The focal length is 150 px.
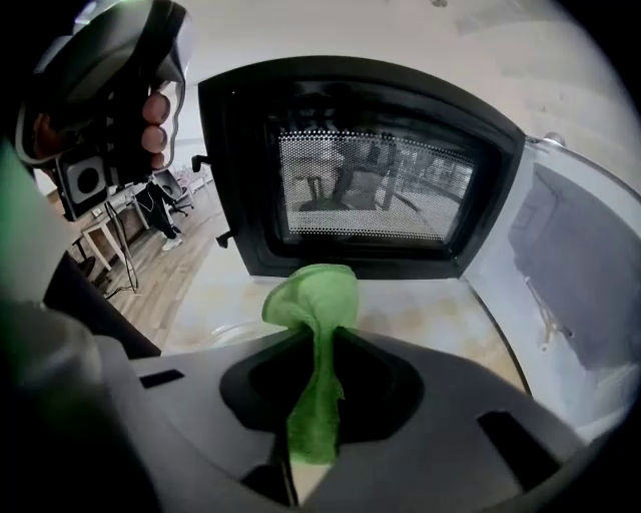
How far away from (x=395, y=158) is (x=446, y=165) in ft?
0.200

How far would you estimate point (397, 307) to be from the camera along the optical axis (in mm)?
188

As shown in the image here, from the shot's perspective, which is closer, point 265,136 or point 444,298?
point 265,136

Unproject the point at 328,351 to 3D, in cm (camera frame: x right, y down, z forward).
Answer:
(0.4, 6.9, 9.8)

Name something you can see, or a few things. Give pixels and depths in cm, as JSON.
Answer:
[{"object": "open microwave door", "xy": [371, 165], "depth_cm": 12.9}]

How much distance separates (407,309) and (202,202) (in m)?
3.825

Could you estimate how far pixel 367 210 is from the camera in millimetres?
161

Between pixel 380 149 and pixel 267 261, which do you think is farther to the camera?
pixel 267 261

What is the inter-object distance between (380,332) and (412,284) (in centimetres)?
10.1

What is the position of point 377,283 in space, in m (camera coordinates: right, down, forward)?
(0.083, 0.043, 0.220)

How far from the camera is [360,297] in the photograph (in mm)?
202

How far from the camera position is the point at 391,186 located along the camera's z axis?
0.469 feet

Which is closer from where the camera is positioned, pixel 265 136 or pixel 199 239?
pixel 265 136

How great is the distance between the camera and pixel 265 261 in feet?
0.624

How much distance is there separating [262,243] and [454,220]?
0.820 feet

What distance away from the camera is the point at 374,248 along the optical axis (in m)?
0.187

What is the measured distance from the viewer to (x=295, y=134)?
0.111 meters

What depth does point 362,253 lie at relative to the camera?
7.33 inches
